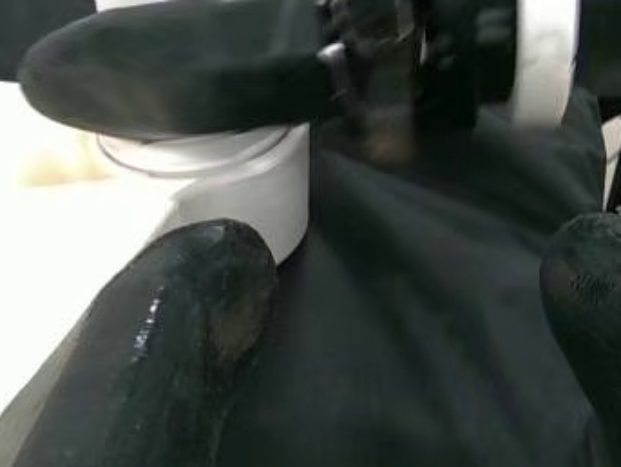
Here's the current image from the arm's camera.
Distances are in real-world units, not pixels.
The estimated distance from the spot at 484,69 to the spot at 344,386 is 2.9 inches.
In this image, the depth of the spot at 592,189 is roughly 8.6 inches.
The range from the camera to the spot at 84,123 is 5.6 inches.
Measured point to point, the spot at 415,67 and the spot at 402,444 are 3.0 inches apart.
